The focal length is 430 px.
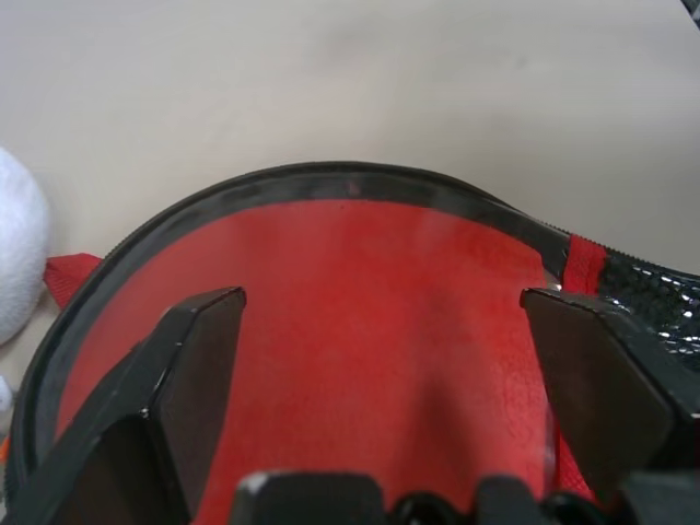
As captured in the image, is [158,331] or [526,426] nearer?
[158,331]

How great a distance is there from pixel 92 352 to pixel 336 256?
0.284ft

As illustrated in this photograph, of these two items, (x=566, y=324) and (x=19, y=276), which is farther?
(x=19, y=276)

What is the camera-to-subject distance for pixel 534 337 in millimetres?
98

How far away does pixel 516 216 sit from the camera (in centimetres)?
16.1

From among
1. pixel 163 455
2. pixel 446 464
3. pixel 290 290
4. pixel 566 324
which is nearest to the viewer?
pixel 163 455

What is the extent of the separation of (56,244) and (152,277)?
66 millimetres

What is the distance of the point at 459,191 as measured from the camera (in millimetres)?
171

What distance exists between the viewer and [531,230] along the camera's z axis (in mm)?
156

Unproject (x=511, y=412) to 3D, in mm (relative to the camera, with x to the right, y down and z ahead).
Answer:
(45, 40, 119)

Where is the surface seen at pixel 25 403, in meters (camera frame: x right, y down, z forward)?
(-0.097, 0.040, 0.129)

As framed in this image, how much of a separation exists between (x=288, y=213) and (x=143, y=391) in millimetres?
121

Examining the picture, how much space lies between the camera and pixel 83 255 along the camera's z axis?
180 millimetres

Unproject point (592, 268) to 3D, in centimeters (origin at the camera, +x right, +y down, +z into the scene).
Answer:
(8.1, 0.0, 14.3)

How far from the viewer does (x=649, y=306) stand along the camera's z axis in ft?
0.431

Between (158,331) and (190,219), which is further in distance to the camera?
(190,219)

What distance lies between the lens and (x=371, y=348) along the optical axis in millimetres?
136

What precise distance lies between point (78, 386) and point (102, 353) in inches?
0.45

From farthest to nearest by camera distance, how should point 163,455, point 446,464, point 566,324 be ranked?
point 446,464, point 566,324, point 163,455

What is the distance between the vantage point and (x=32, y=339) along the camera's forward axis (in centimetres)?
16.4

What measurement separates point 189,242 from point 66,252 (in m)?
0.063

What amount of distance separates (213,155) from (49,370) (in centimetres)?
13.4

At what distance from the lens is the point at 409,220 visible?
0.550 feet
